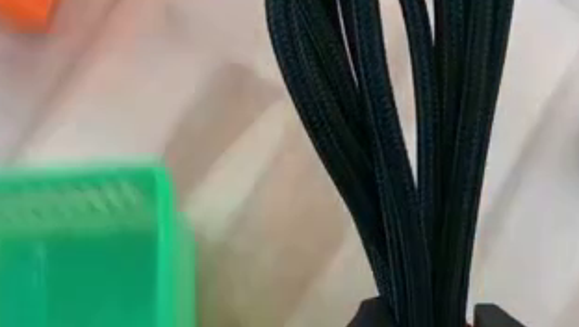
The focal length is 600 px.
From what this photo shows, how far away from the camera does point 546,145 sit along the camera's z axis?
0.240 metres

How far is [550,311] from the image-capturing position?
225 millimetres

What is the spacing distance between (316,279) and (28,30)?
6.69 inches

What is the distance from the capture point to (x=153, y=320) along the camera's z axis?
0.252 metres

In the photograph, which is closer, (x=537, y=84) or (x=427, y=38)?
(x=427, y=38)

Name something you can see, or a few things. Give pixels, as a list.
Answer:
- black braided coiled cable (396, 91)

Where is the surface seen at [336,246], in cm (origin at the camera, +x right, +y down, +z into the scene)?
(2.0, 3.4, 24.6)

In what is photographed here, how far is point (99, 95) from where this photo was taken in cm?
28.0

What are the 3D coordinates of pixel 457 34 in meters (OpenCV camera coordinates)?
(0.025, -0.019, 0.090)

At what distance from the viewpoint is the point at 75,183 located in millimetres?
215

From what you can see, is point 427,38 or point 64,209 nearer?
point 427,38

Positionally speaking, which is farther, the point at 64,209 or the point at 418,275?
the point at 64,209

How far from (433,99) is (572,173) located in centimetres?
17.2

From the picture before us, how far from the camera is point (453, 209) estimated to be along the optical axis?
0.297 ft

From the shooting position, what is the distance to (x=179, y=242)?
22.7cm

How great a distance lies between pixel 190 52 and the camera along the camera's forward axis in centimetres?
27.7

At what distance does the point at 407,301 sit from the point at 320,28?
0.143ft
